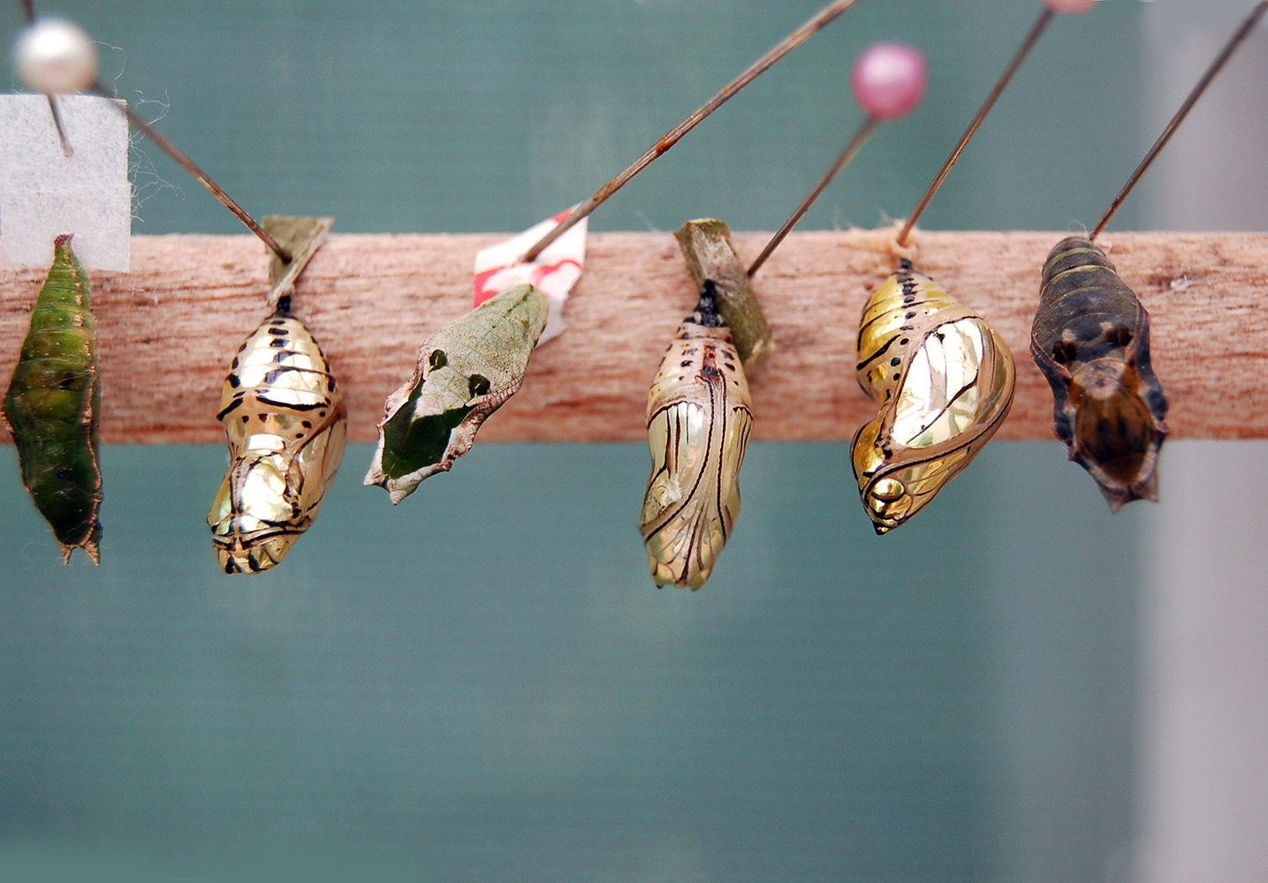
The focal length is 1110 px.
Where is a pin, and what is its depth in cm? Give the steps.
Location: (76, 71)
Edge pixels: (23, 0), (289, 256)
Span in pixels = sqrt((289 - 23)^2 + (256 - 0)^2) = 369 px
Actual span ≈ 2.6 cm
Depth = focal length * actual span / span in pixels = 1110 * 2.6 / 369 = 7.8 cm
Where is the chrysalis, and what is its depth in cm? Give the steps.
Location: (695, 449)
Edge pixels: (679, 585), (710, 282)
Span in pixels = sqrt((710 - 679)^2 + (585 - 282)^2) = 305 px
Actual span ≈ 2.3 cm
Depth = focal length * actual span / span in pixels = 1110 * 2.3 / 305 = 8.4 cm
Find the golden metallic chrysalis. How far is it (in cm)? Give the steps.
Location: (923, 393)
Edge pixels: (903, 522), (941, 289)
Span in pixels = sqrt((941 - 903)^2 + (522 - 289)^2) = 236 px
Actual span ≈ 1.7 cm
Depth = focal length * actual span / span in pixels = 1110 * 1.7 / 236 = 8.0 cm
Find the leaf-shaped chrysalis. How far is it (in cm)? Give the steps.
Location: (457, 389)
Edge pixels: (381, 486), (533, 288)
Span in pixels = sqrt((533 - 381)^2 + (486 - 288)^2) = 250 px
Actual span ≈ 1.8 cm
Depth = focal length * actual span / span in pixels = 1110 * 1.8 / 250 = 8.0 cm
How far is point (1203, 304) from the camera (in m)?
0.10
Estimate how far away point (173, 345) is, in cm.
10.3
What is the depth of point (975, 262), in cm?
10.2
